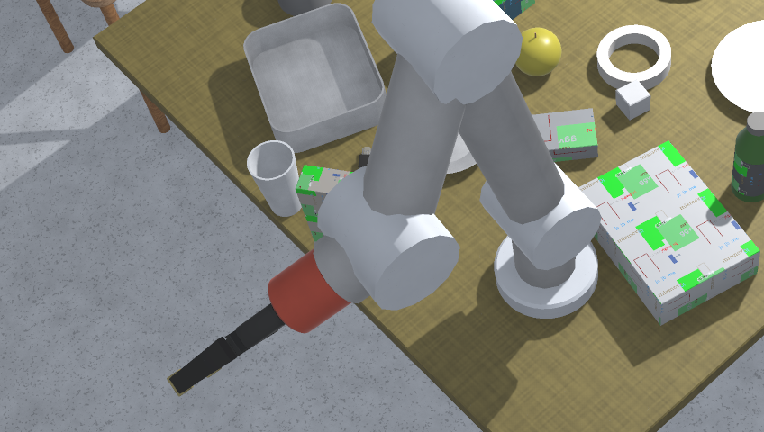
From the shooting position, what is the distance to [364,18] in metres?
2.192

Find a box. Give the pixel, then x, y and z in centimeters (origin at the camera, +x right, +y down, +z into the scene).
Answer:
(568, 134), at (26.8, -11.7, 196.9)

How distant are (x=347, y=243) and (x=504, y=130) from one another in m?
0.221

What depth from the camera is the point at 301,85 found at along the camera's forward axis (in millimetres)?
2131

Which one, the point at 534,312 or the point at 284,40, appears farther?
the point at 284,40

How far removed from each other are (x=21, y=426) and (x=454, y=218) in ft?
4.085

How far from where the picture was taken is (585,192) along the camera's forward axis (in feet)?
6.163

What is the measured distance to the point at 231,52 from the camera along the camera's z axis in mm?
2195

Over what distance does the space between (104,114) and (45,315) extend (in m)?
0.534

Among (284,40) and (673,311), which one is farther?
(284,40)

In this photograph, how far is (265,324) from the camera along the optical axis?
147.8 cm

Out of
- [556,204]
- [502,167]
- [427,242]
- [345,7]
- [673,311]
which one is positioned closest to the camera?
[427,242]

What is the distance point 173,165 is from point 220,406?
24.58 inches

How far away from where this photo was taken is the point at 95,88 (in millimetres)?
3248

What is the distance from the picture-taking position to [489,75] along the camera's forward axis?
4.528ft

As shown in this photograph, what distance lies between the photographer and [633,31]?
2.064m

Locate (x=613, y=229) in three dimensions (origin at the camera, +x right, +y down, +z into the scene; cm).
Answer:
(31.1, 1.8, 183.9)

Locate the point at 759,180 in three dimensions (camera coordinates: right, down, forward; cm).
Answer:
(51.0, -4.8, 185.3)
